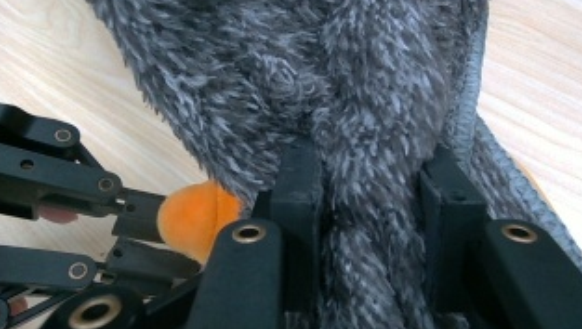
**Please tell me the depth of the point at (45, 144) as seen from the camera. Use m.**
0.147 meters.

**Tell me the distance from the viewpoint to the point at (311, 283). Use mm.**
77 millimeters.

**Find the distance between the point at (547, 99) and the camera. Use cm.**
24.2 centimeters.

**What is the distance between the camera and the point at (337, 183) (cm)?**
8.5 centimeters.

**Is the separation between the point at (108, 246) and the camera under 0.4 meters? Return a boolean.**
True

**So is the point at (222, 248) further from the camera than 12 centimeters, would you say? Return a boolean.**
False

